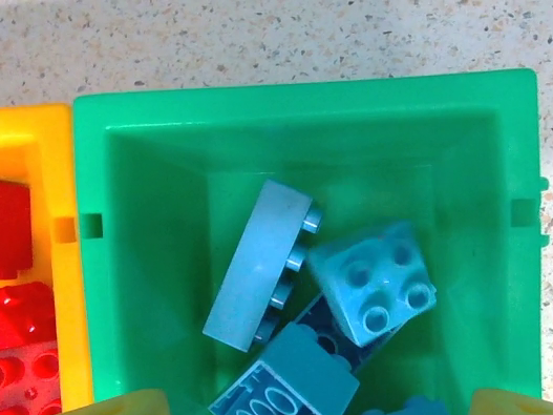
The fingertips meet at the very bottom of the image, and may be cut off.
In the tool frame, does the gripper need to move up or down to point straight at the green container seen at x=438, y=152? To aim directly at the green container seen at x=438, y=152, the end effector must shift, in its own frame, up.
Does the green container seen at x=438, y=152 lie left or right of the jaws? Aligning the TCP with the green container seen at x=438, y=152 requires a shift to the right.
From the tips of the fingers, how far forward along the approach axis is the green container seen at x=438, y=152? The green container seen at x=438, y=152 lies ahead of the gripper tips, along the gripper axis, by 3.2 in.
